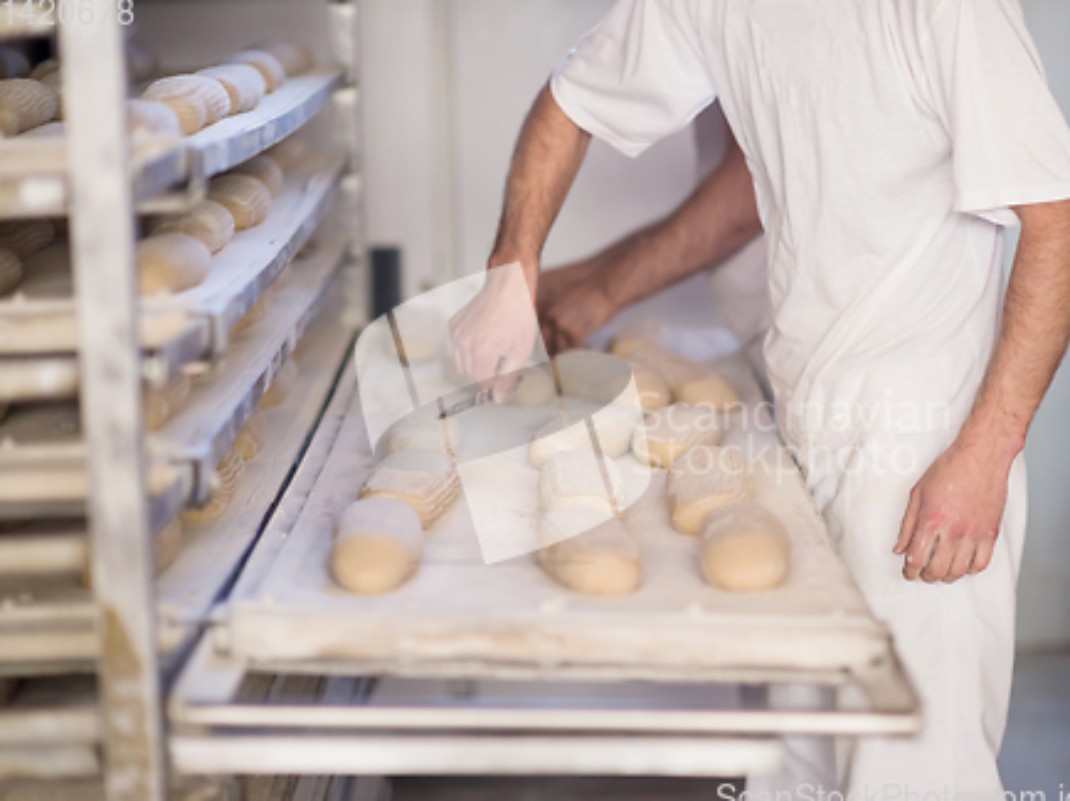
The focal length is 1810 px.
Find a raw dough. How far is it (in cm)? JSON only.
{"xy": [578, 435], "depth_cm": 214.6}
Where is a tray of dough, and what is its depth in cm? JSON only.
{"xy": [536, 602], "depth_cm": 175.2}
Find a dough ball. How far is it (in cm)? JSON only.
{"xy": [590, 553], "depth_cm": 179.0}
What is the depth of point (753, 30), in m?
2.147
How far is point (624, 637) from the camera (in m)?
1.706
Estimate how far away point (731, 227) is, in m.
2.755
